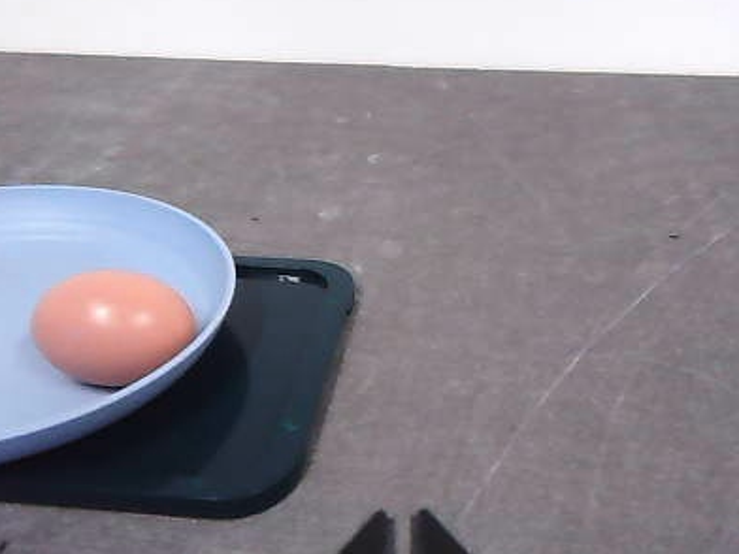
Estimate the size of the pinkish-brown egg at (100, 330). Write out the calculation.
Actual size ≈ 4.9 cm
Endpoints: (51, 363), (167, 286)
Size in pixels = √((167 − 51)² + (363 − 286)²) = 139 px
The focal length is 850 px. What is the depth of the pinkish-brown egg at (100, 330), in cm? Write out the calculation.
Distance = focal length × actual size ÷ size in pixels = 850 × 4.9 ÷ 139 = 30.0 cm
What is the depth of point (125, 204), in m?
0.409
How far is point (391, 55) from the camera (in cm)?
69.6
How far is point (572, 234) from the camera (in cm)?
45.6
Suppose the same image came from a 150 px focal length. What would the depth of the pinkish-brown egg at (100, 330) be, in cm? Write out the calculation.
Distance = focal length × actual size ÷ size in pixels = 150 × 4.9 ÷ 139 = 5.3 cm
